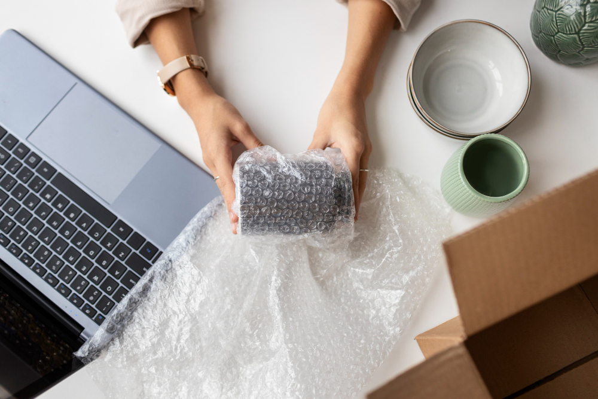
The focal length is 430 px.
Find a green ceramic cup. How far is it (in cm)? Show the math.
Position in the image: (484, 175)
Edge pixels: (447, 201), (522, 149)
Span in the image = √((522 - 447)² + (201 - 149)²) = 91 px
Actual span ≈ 9.6 cm
Depth = focal length × actual span / span in the image = 430 × 9.6 / 91 = 45.4 cm
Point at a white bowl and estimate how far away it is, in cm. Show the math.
Position in the image: (469, 77)
Edge pixels: (412, 61), (528, 94)
Span in the image = √((528 - 412)² + (94 - 61)²) = 121 px
Actual span ≈ 13.5 cm
Depth = focal length × actual span / span in the image = 430 × 13.5 / 121 = 48.0 cm
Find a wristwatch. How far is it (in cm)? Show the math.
Position in the image: (178, 69)
Edge pixels: (158, 82), (203, 57)
Span in the image = √((203 - 158)² + (82 - 57)²) = 51 px
Actual span ≈ 5.8 cm
Depth = focal length × actual span / span in the image = 430 × 5.8 / 51 = 48.9 cm
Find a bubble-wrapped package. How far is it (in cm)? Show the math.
Position in the image: (293, 195)
Edge pixels: (235, 183), (353, 209)
Span in the image = √((353 - 235)² + (209 - 183)²) = 121 px
Actual span ≈ 11.0 cm
Depth = focal length × actual span / span in the image = 430 × 11.0 / 121 = 39.1 cm
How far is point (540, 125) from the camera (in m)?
0.491
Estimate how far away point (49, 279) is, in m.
0.461
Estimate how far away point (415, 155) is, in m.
0.496
